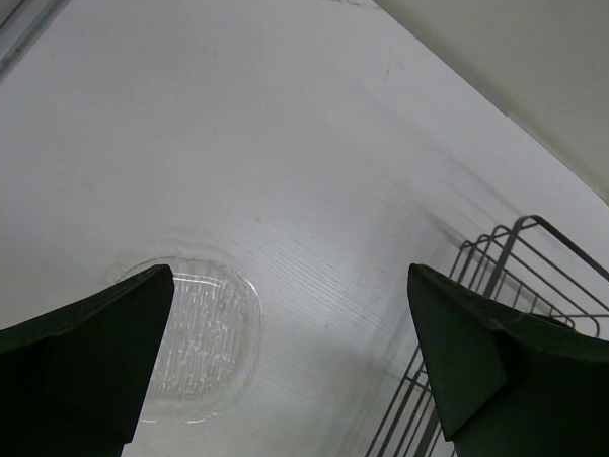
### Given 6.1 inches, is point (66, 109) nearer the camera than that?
No

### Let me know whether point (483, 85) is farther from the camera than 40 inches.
No

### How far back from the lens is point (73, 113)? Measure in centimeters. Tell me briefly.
In camera coordinates, point (73, 113) has a depth of 34.3 centimeters.

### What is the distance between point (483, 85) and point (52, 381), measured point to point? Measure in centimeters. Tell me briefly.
Between point (483, 85) and point (52, 381), the distance is 55.4 centimeters.

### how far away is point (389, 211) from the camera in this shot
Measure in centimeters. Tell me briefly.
The z-distance from the camera to point (389, 211) is 44.8 centimeters.

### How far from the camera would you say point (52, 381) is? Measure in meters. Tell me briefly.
From where the picture was taken, point (52, 381) is about 0.078 meters away.

